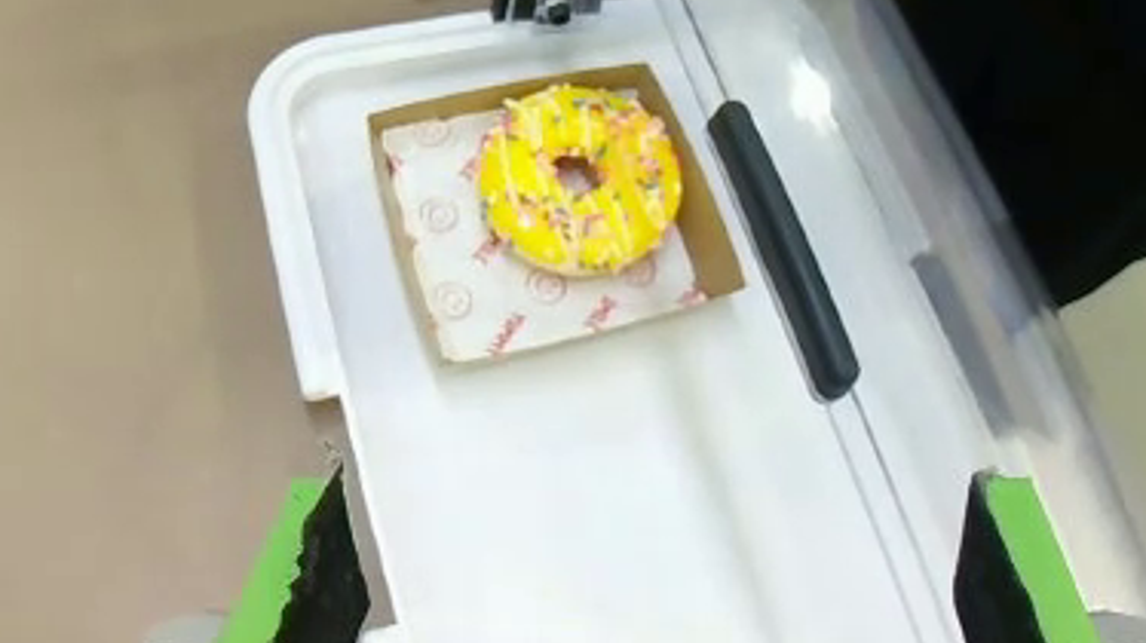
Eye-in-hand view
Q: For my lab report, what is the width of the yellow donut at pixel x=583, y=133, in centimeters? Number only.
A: 9.2
